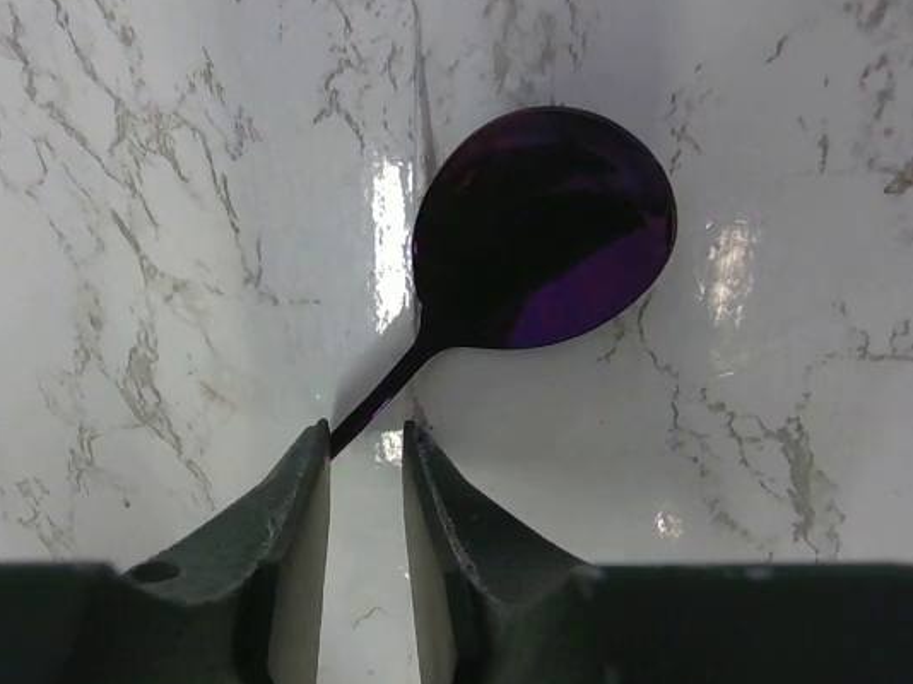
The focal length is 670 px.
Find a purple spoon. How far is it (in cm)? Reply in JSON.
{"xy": [546, 223], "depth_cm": 10.0}
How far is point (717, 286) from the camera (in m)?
0.119
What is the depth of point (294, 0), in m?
0.123
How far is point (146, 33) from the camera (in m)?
0.134
